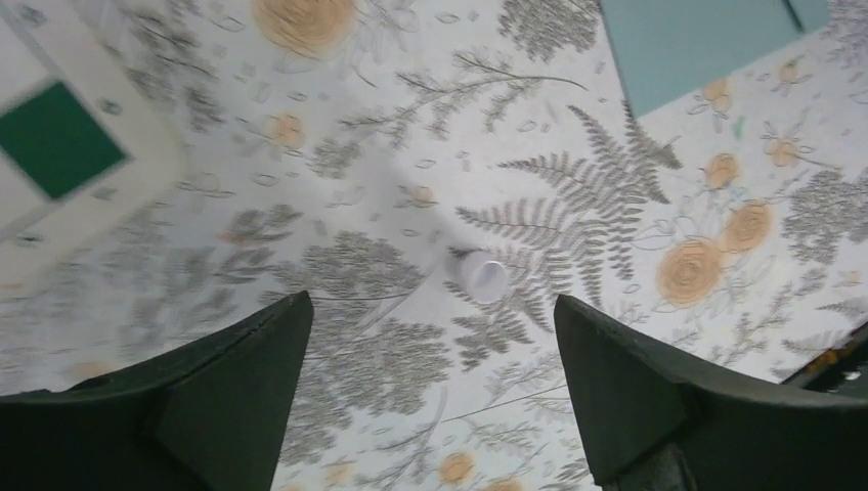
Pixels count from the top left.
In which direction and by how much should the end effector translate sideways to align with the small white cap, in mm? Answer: Right by 24mm.
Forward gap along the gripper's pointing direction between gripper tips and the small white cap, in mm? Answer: About 53mm.
